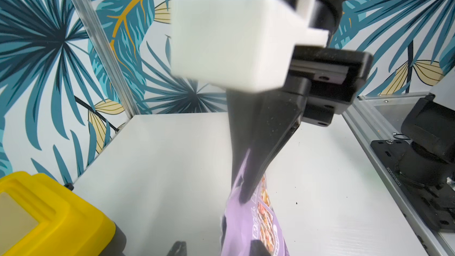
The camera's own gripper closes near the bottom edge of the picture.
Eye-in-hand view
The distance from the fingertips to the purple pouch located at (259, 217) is 69 millimetres.
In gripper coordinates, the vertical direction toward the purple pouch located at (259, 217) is down.
